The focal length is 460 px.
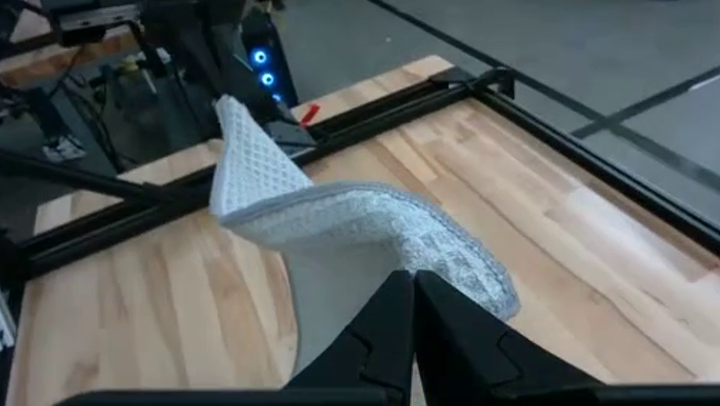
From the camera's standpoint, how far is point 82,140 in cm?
158.6

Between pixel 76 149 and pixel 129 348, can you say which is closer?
pixel 129 348

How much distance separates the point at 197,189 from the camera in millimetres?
689

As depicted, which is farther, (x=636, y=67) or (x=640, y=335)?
(x=636, y=67)

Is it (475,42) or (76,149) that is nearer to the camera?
(76,149)

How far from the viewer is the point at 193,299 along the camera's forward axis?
55.7 cm

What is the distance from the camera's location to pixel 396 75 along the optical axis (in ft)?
2.937

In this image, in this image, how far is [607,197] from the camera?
55.3 cm

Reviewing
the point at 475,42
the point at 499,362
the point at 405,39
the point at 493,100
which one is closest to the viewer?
the point at 499,362

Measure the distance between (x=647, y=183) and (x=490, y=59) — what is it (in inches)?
93.30

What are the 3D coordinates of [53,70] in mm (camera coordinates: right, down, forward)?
(-911, -393, 1422)

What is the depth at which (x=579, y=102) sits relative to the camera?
2.223m

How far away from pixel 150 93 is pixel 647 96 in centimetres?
274.1

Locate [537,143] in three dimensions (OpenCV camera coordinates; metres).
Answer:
(0.254, -0.084, 0.657)

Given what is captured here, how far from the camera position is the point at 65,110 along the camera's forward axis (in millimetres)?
1534

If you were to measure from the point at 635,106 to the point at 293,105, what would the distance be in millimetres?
1704

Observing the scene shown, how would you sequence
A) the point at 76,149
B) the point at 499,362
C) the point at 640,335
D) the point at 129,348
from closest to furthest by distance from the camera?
1. the point at 499,362
2. the point at 640,335
3. the point at 129,348
4. the point at 76,149

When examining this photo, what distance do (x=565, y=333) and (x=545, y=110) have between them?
6.566 ft

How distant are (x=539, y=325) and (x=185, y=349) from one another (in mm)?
371

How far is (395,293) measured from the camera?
9.1 cm

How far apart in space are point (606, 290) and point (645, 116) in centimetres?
194.1

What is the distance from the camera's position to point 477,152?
0.669m

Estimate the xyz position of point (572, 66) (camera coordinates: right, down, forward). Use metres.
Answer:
(1.148, -0.736, 2.483)
